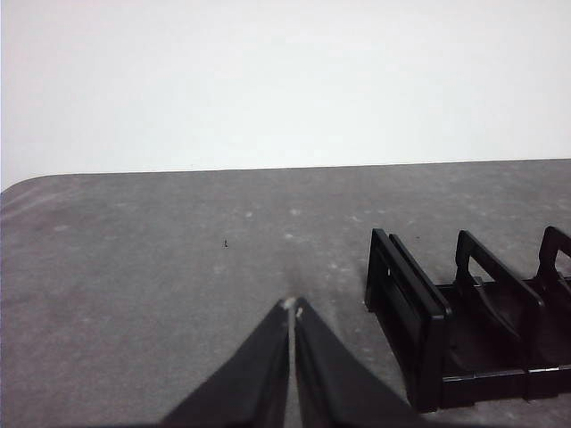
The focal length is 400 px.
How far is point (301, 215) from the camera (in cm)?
56.1
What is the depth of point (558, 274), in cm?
35.6
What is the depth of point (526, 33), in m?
0.69
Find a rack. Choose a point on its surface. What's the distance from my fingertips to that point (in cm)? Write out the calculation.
Where the fingertips would meet: pixel (295, 311), depth ≈ 12.3 cm
Rack: pixel (419, 331), depth ≈ 25.6 cm
Forward = object depth − fingertip depth = 25.6 − 12.3 = 13.3 cm
Right of the fingertips ≈ 7.9 cm
Down from the fingertips ≈ 4.4 cm
Total distance = √(forward² + right² + down²) = √(13.3² + 7.9² + 4.4²) = 16.1 cm
